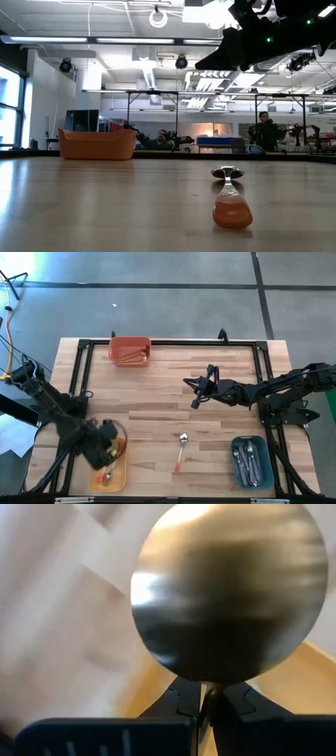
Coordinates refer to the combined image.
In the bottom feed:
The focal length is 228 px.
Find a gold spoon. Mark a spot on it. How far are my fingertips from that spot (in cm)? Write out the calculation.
Where the fingertips would meet: at (203, 671), depth ≈ 11.0 cm
Gold spoon: at (228, 595), depth ≈ 5.9 cm
Forward = object depth - fingertip depth = 5.9 - 11.0 = -5.1 cm
Right of the fingertips ≈ 0.2 cm
Down from the fingertips ≈ -2.9 cm
Distance = sqrt(forward^2 + right^2 + down^2) = sqrt((-5.1)^2 + 0.2^2 + (-2.9)^2) = 5.9 cm
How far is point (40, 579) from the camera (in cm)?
20.3
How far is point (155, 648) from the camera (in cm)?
6.6
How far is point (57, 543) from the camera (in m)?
0.201
